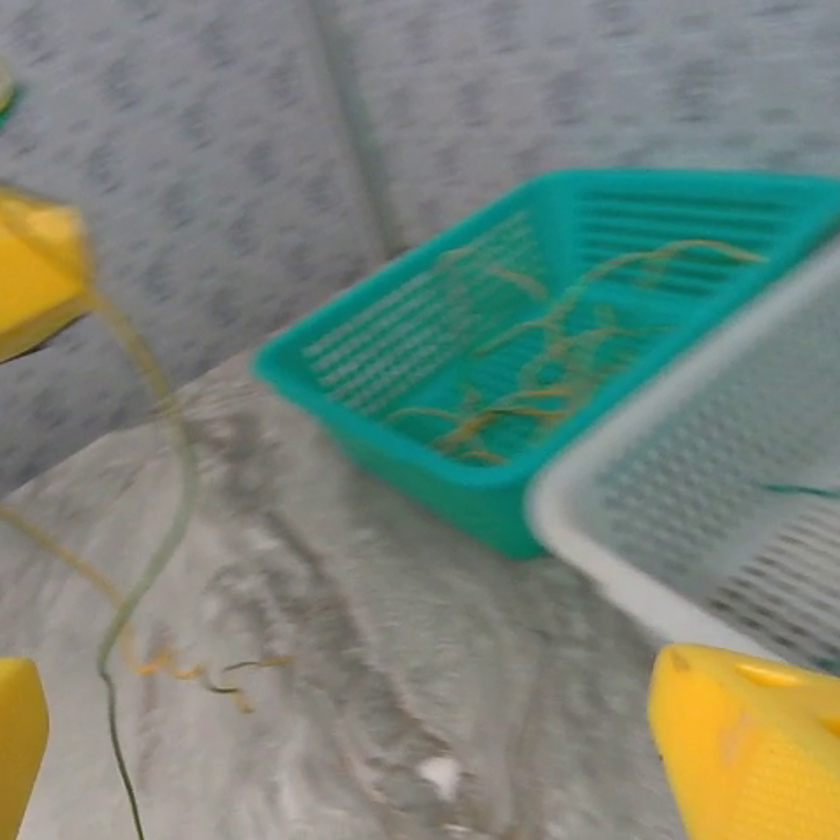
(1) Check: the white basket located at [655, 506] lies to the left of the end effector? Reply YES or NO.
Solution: NO
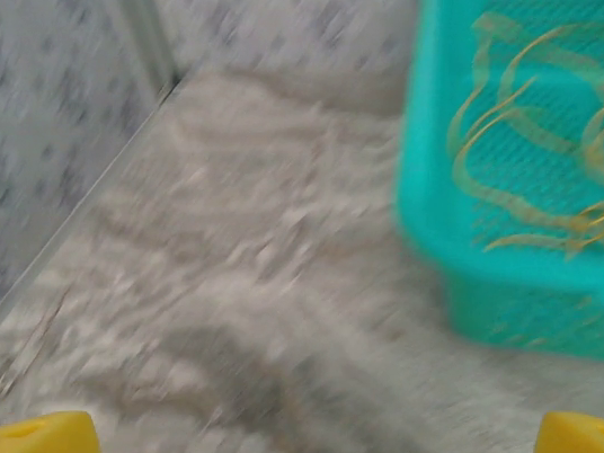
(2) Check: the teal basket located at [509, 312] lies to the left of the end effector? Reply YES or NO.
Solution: NO
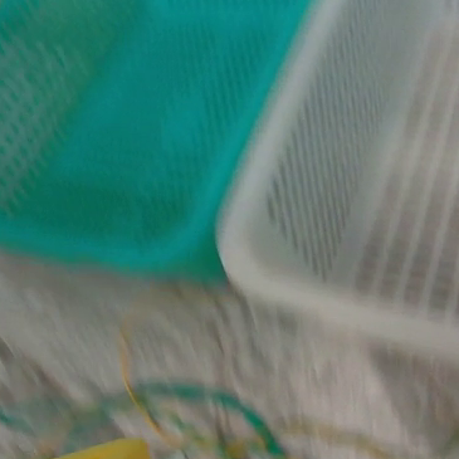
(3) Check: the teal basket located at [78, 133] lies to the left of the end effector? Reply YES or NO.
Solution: YES
